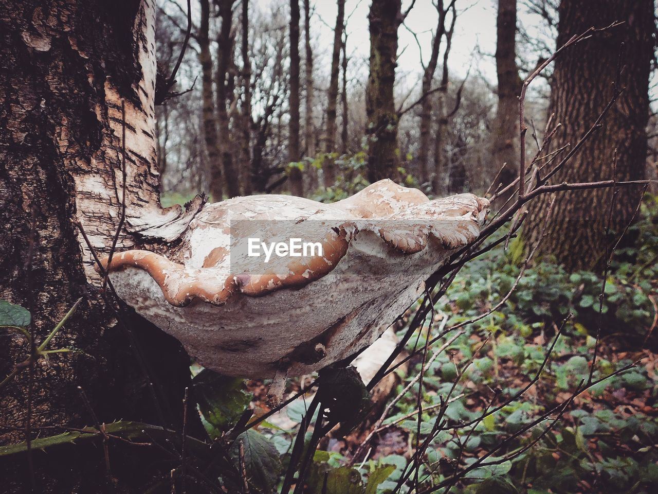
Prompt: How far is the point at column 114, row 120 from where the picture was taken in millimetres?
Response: 293mm

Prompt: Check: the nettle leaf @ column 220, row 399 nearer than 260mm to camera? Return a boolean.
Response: False

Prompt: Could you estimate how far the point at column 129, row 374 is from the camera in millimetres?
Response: 287mm

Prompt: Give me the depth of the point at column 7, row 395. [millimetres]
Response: 248mm

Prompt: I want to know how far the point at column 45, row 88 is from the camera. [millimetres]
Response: 265mm

